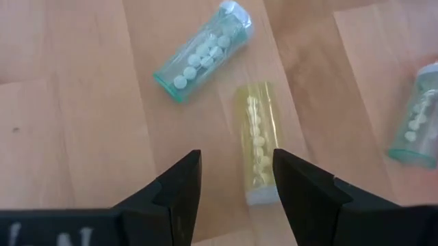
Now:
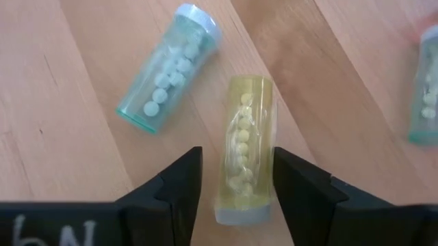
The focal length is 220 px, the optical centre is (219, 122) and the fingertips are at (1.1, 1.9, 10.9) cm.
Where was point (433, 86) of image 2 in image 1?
[418, 115]
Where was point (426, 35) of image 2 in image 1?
[422, 71]
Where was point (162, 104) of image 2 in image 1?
[190, 80]
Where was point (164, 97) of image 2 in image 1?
[193, 75]
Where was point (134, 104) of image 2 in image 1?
[167, 75]
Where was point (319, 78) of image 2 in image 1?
[327, 88]
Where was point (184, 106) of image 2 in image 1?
[205, 88]
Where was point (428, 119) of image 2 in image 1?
[408, 141]
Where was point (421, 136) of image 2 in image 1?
[400, 154]
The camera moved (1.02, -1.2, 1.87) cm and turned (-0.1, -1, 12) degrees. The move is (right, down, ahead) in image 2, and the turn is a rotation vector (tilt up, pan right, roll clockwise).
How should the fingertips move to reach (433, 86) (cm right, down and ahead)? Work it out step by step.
In image 1: (418, 115)
Lens distortion: small
Without the rotation = (418, 115) rotated by (0.1, 1, -12) degrees = (419, 72)
Shift in x = 419 - 433 = -14 px
Pixels from centre = 419 - 219 = 200 px
Depth = (focal length * move right - pixels from centre * move ahead) / shift = (220 * 1.02 - 200 * 1.87) / (-14) = (224.4 - 374) / (-14) = -149.6 / (-14) = 10.7 cm
Right of the camera ≈ 10.6 cm
Down from the camera ≈ -1.8 cm
From the fingertips = (right, down, depth) - fingertips = (10.6, -1.8, 10.7) - (1.1, 1.9, 10.9) = (9.5, -3.7, -0.2) cm
Would closing now pinch that exact spot? no
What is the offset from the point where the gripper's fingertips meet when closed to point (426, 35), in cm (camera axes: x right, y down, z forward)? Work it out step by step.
In image 1: (422, 71)
Lens distortion: small
Without the rotation = (422, 71) rotated by (0.1, 1, -12) degrees = (414, 28)
Shift in x = 414 - 426 = -12 px
Pixels from centre = 414 - 219 = 195 px
Depth = (focal length * move right - pixels from centre * move ahead) / shift = (220 * 1.02 - 195 * 1.87) / (-12) = (224.4 - 364.65) / (-12) = -140.25 / (-12) = 11.7 cm
Right of the camera = (x - centre x) * depth / focal length = (426 - 219) * 11.7 / 220 = 11.0 cm
Down from the camera = (y - centre y) * depth / focal length = (35 - 122) * 11.7 / 220 = -4.6 cm
From the fingertips = (right, down, depth) - fingertips = (11.0, -4.6, 11.7) - (1.1, 1.9, 10.9) = (9.9, -6.5, 0.8) cm
Would closing now pinch that exact spot? no
